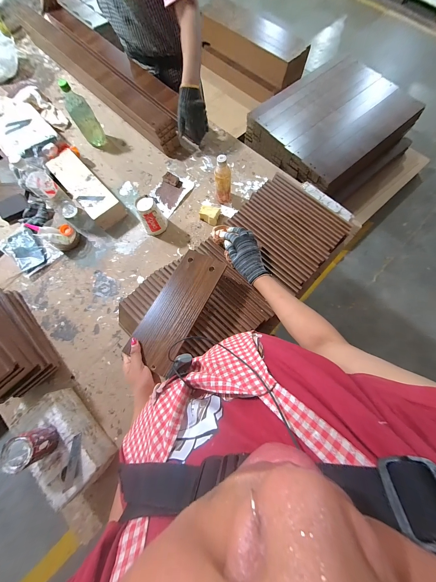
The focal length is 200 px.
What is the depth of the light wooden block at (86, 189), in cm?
77.6
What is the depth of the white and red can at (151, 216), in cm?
70.5
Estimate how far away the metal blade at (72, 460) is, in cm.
45.4
